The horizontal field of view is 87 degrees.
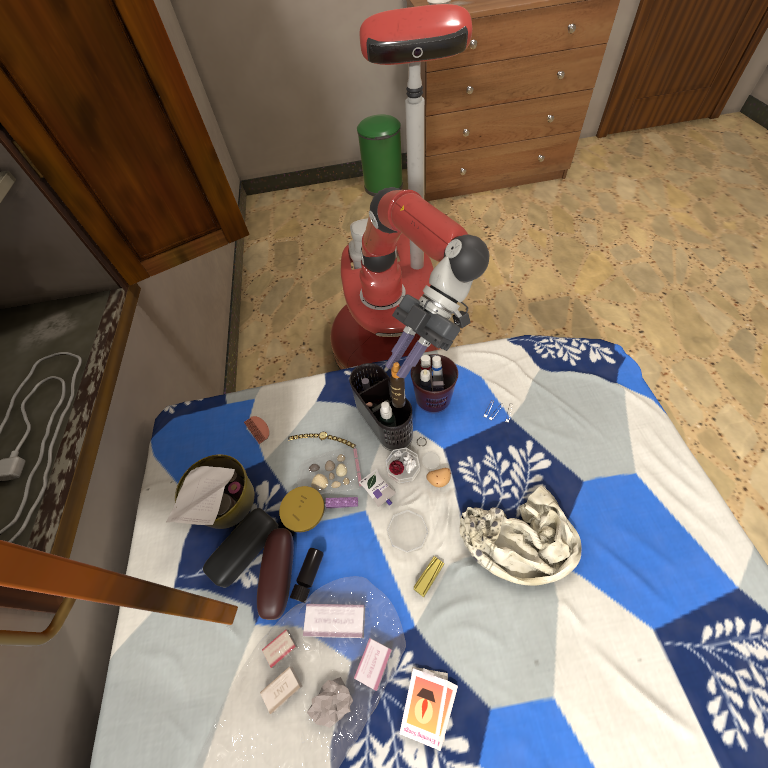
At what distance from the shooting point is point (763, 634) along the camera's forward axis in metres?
0.672

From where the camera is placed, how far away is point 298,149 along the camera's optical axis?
2484 millimetres

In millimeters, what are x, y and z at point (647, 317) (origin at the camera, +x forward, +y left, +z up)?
(1808, -1182, 298)

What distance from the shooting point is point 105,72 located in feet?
2.579

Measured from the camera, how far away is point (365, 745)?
635 millimetres

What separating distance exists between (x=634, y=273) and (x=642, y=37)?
57.89 inches

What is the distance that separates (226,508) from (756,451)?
1750 millimetres

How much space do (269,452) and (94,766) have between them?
0.575 metres

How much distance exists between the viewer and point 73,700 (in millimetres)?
698

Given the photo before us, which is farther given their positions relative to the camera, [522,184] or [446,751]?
[522,184]

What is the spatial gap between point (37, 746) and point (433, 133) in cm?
251.6

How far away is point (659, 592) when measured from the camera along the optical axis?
716 mm

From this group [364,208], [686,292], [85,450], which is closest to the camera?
[85,450]

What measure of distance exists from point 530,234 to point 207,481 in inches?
81.28

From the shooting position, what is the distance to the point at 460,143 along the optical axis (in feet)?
7.126

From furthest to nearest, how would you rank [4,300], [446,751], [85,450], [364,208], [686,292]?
[364,208] > [686,292] > [4,300] > [85,450] > [446,751]

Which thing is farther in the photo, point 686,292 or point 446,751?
point 686,292

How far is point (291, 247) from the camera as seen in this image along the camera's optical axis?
2305 mm

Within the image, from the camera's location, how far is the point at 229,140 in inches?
93.77

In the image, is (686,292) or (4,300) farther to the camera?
(686,292)

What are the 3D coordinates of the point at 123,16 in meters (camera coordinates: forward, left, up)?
(0.744, 0.481, 0.678)

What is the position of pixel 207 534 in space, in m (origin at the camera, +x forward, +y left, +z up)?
(0.842, 0.369, -0.314)

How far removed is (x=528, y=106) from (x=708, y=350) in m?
1.480
